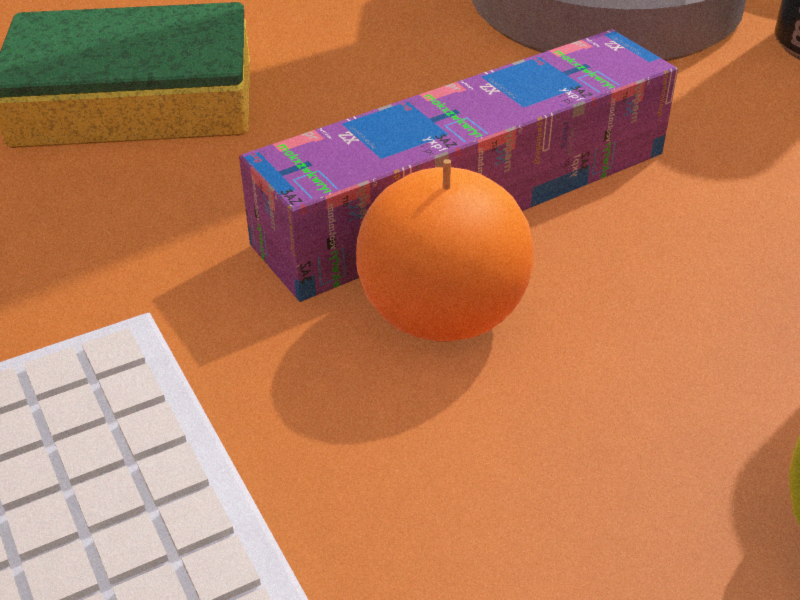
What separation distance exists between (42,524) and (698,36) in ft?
1.239

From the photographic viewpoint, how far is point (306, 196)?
368mm

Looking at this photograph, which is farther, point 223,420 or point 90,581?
point 223,420

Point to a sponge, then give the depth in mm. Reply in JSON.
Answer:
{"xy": [124, 75], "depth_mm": 453}

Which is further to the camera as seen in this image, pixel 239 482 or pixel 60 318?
pixel 60 318

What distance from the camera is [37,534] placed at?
0.294 metres

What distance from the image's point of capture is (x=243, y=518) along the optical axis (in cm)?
30.1

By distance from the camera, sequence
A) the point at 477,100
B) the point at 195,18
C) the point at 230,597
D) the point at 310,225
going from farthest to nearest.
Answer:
the point at 195,18
the point at 477,100
the point at 310,225
the point at 230,597

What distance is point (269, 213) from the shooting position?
38.3cm

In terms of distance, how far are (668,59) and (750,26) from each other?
6.3 cm

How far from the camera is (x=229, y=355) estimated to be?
370 millimetres

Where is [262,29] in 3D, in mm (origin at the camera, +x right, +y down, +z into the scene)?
(-70, -139, 550)

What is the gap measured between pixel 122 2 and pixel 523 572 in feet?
1.322

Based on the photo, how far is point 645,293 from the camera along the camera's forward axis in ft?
1.292

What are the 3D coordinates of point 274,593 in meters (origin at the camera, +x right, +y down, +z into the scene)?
(-0.033, 0.077, 0.283)

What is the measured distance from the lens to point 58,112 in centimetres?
45.7

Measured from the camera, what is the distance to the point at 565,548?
310mm

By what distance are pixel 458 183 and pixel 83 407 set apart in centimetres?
13.8
